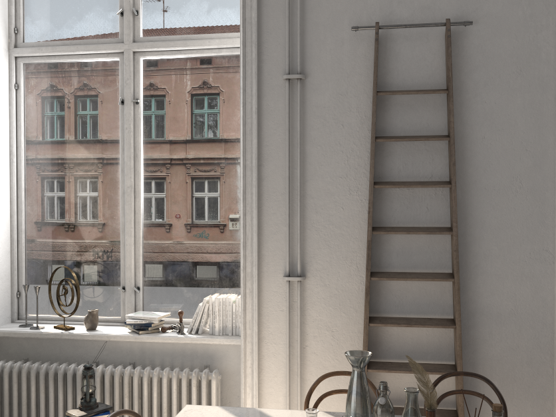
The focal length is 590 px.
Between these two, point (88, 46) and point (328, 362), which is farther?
point (88, 46)

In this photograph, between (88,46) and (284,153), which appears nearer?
(284,153)

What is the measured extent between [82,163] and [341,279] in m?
2.05

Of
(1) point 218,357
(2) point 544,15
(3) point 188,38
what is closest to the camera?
(2) point 544,15

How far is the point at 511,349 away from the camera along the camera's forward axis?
324 cm

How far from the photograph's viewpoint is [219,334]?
3.78 m

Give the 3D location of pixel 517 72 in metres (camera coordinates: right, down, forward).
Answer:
(1.31, -0.75, 3.24)

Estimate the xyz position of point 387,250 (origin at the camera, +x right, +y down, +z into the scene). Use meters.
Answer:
(0.62, 0.24, 3.35)

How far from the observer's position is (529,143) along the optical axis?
323cm

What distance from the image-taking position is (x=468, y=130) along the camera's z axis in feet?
10.8

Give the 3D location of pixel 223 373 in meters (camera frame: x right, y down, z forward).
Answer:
(-0.35, 1.06, 3.78)

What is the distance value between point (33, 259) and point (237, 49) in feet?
6.81

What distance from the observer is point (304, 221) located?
3.43 m

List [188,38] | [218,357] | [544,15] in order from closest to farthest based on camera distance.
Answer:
[544,15], [218,357], [188,38]

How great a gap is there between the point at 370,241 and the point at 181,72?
1813mm

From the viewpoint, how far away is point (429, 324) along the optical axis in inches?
127

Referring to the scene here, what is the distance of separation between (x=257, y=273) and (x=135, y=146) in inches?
53.8

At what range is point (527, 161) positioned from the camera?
323cm

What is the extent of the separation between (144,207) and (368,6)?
1983mm

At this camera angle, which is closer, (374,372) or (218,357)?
(374,372)

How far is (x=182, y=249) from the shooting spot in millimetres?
4071

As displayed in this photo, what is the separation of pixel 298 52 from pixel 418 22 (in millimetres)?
690

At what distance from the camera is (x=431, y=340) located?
3.31 meters
